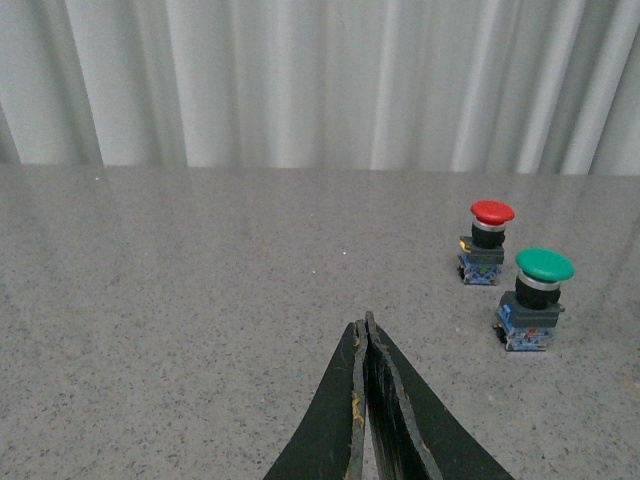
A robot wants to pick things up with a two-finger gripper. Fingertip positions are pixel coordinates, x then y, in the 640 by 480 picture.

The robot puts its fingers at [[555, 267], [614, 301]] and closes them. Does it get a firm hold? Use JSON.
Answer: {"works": false, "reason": "misses"}

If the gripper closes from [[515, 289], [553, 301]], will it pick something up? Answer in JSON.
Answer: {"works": false, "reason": "too_narrow"}

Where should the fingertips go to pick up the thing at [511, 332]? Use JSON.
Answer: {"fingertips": [[492, 282], [579, 309]]}

